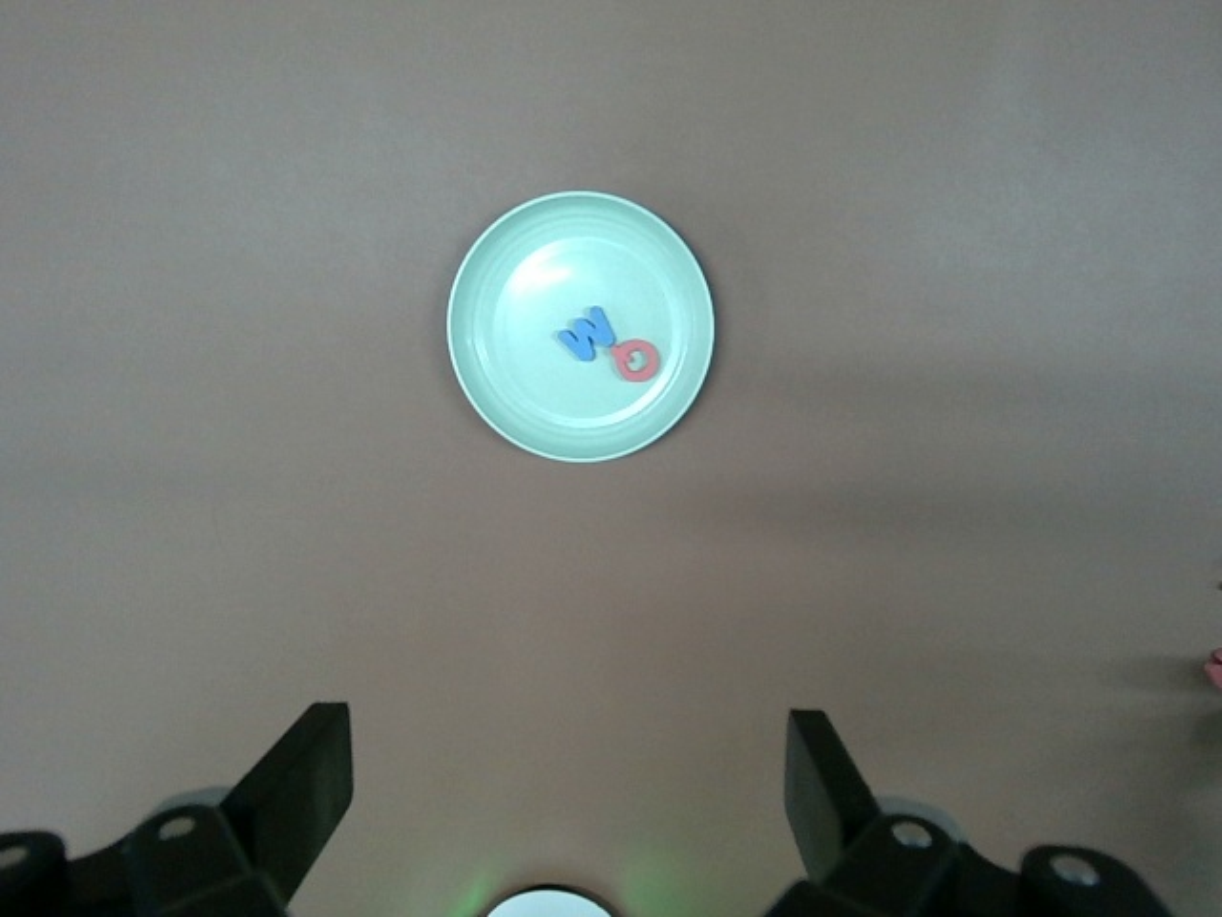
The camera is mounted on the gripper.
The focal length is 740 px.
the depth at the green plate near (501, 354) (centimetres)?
In this image, the depth of the green plate near (501, 354) is roughly 57.4 centimetres.

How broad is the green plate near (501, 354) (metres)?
The width across the green plate near (501, 354) works out to 0.200 metres.

